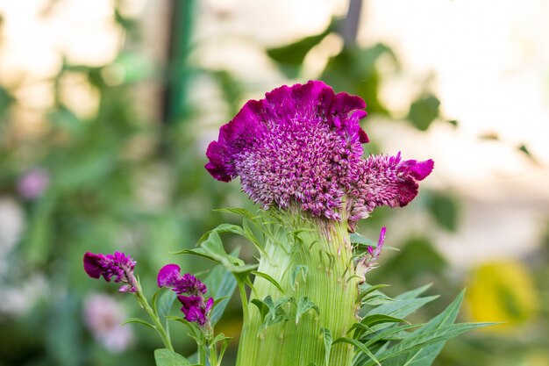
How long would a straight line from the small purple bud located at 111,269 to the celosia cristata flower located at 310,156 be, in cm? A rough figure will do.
11 cm
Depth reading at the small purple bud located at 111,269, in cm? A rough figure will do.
62 cm
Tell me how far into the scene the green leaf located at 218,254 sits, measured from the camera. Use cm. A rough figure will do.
59 cm
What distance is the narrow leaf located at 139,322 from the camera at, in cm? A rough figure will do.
64 cm
